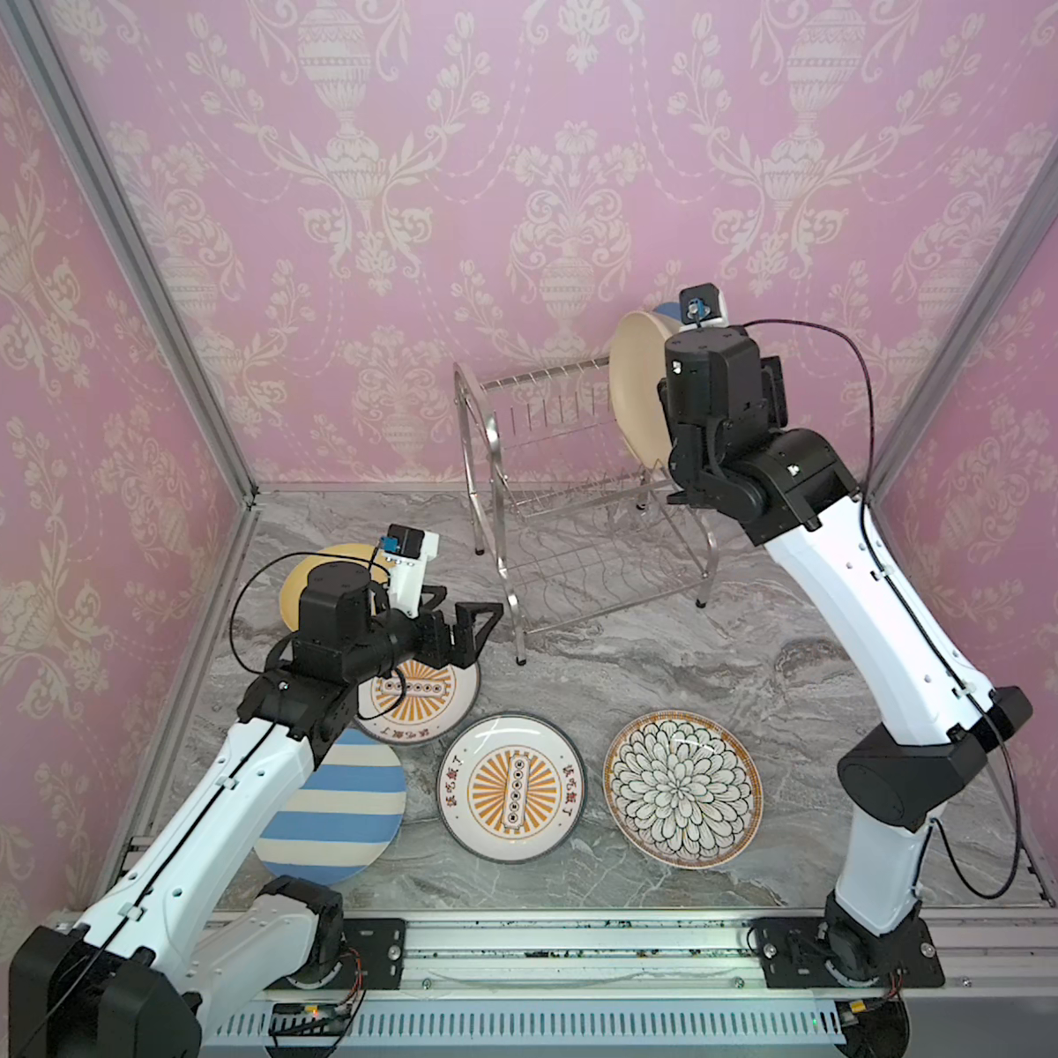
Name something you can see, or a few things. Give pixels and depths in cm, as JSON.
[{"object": "small electronics board", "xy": [288, 1017], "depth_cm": 74.6}, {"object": "aluminium rail frame", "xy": [455, 980], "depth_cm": 74.3}]
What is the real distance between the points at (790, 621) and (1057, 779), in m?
0.38
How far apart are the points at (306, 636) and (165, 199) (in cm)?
67.9
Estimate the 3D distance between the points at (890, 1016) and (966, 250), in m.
0.98
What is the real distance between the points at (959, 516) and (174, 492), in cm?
125.1
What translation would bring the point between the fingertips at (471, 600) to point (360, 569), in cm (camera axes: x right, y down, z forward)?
-9.2, -4.2, -15.6
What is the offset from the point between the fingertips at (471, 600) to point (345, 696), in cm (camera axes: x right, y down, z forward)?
-9.5, 6.9, -19.5
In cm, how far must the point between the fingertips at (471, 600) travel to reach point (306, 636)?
22.9
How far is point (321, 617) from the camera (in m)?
0.57
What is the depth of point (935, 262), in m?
0.93
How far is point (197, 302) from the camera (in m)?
0.99
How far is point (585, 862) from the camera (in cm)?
82.2
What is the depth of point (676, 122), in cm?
79.8
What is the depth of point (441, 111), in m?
0.80
